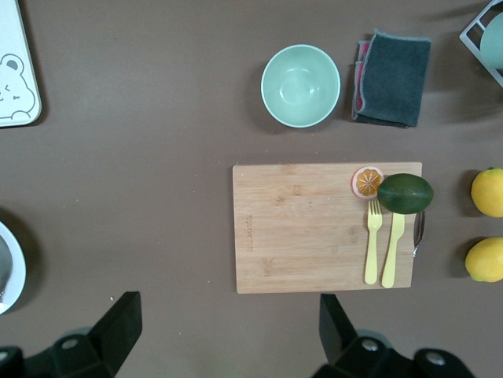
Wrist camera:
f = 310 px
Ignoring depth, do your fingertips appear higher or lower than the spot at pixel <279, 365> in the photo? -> The fingertips are higher in the photo.
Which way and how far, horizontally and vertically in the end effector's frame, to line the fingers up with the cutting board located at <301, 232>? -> It's 101 millimetres right and 60 millimetres down.
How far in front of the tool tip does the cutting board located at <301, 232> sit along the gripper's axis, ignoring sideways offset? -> About 378 millimetres along the axis.
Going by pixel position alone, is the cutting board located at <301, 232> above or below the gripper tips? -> In the photo, the cutting board located at <301, 232> is above the gripper tips.
